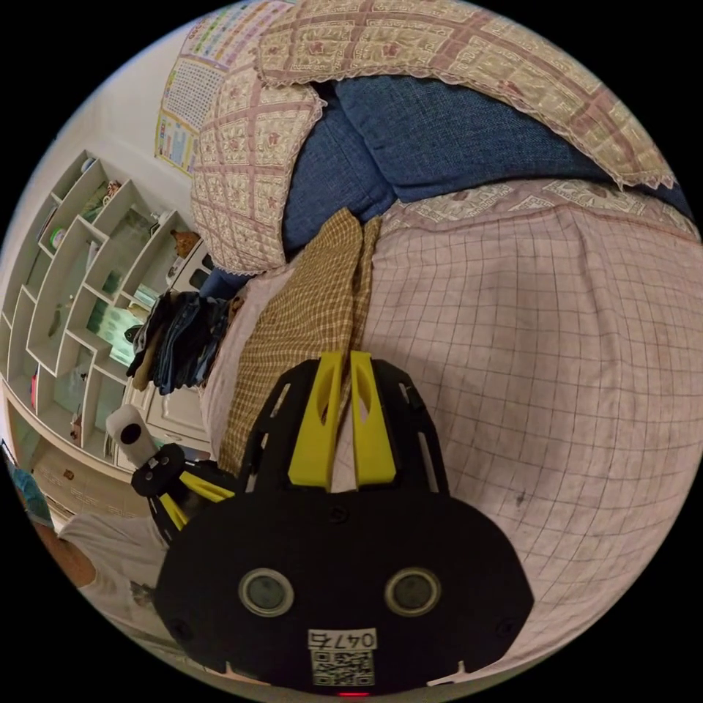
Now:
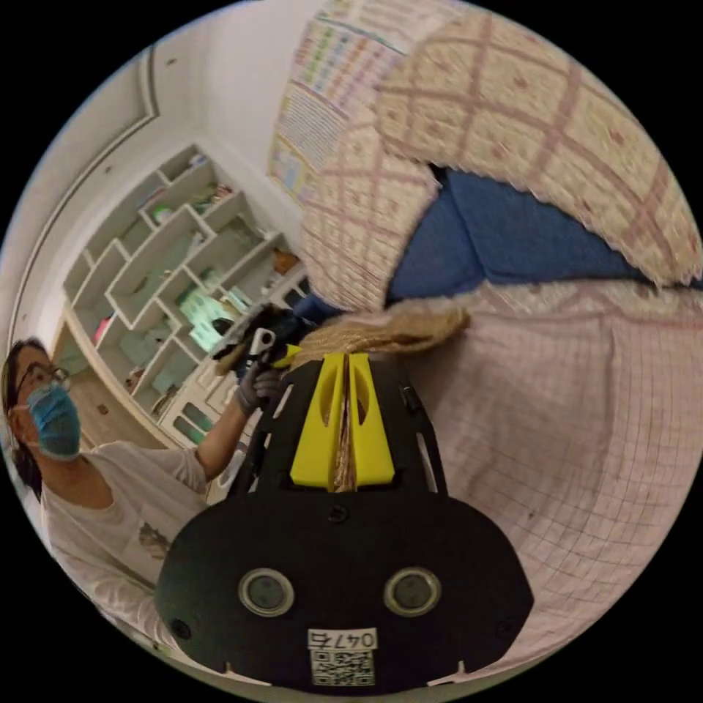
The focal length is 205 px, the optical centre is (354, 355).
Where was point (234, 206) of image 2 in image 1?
[125, 199]
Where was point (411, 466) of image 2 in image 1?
on the gripper
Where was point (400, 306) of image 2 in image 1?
[304, 253]
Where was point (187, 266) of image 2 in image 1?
[87, 283]
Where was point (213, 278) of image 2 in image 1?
[119, 286]
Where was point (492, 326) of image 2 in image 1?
[407, 242]
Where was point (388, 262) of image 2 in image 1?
[276, 203]
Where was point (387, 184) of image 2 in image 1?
[266, 118]
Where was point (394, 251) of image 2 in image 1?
[280, 188]
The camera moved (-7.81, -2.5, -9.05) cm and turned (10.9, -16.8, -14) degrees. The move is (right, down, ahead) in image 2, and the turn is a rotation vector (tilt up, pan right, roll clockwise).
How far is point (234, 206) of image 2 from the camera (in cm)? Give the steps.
In image 1: (125, 199)
Lens distortion: too large to triangulate
Estimated depth ~ 157.1 cm
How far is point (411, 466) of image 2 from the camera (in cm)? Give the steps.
In image 1: it moves with the camera, so can't triangulate
Estimated depth ~ 6.2 cm
